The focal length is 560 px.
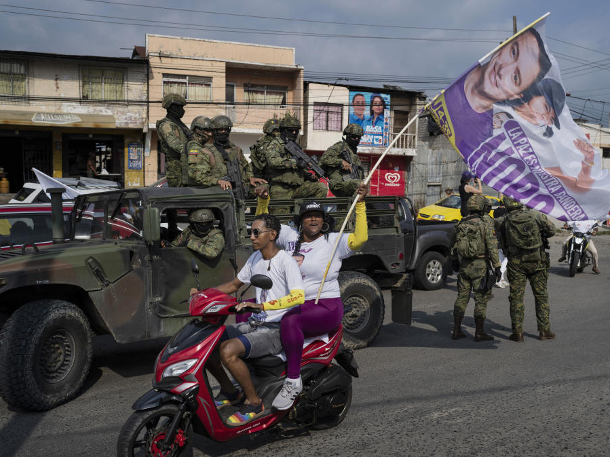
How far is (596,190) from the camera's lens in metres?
5.64

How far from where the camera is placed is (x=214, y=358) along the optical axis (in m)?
3.94

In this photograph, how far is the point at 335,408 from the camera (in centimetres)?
446

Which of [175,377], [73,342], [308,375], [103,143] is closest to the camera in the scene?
[175,377]

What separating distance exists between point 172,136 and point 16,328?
147 inches

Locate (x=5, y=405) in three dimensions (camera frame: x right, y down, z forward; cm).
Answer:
(-278, 165, 523)

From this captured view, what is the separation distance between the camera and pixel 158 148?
91.7 feet

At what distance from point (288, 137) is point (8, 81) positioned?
2167 centimetres

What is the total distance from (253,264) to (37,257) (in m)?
2.14

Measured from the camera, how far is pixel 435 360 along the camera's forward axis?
6.66 meters

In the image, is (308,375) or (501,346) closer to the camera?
(308,375)

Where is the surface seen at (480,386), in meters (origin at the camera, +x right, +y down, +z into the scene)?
(1.77, 1.59, 5.62)

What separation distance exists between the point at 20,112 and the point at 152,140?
5891 mm

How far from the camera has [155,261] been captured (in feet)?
18.8

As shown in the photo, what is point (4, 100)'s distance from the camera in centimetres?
2503

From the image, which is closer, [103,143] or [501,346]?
[501,346]

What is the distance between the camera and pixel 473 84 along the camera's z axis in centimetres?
578

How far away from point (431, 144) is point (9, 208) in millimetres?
31865

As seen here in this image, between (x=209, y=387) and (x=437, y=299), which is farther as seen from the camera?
(x=437, y=299)

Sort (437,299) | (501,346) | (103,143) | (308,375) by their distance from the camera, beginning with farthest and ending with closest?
(103,143) → (437,299) → (501,346) → (308,375)

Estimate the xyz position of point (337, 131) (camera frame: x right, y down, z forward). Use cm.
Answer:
(189, -564, 3243)

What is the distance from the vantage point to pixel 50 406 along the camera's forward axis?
5.03 meters

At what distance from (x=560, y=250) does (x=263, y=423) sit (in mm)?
19261
